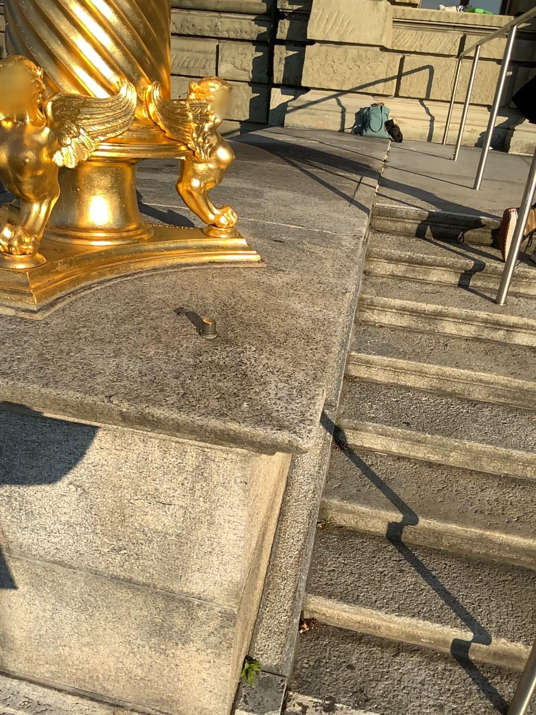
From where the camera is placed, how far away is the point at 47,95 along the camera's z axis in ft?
4.38

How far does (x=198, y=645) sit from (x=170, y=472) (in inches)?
18.5

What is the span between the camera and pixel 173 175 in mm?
2738

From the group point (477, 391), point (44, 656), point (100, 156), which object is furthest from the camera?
point (477, 391)

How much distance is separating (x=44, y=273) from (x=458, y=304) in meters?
1.98

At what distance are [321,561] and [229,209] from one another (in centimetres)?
134

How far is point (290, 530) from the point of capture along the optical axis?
184cm

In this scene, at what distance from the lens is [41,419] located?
1185 millimetres

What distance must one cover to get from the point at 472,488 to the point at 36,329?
5.16 ft

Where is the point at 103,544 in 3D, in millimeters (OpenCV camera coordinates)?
(-359, 427, 1298)

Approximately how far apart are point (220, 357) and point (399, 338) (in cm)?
155

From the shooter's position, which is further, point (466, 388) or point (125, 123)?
point (466, 388)

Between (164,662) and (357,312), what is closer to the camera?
(164,662)

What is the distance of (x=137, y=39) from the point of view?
136 centimetres

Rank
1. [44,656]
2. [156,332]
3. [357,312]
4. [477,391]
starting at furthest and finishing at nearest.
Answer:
[357,312] > [477,391] > [44,656] > [156,332]

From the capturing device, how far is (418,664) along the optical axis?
1.75 metres

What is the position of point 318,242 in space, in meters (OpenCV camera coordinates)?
(0.18, -0.37, 2.05)

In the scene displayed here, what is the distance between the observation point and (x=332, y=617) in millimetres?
1821

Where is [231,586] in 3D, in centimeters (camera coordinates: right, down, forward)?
(-8, 51, 127)

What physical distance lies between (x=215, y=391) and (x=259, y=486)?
32cm

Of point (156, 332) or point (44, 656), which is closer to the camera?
point (156, 332)

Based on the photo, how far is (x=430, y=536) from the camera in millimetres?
2008

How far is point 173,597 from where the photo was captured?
4.33 ft
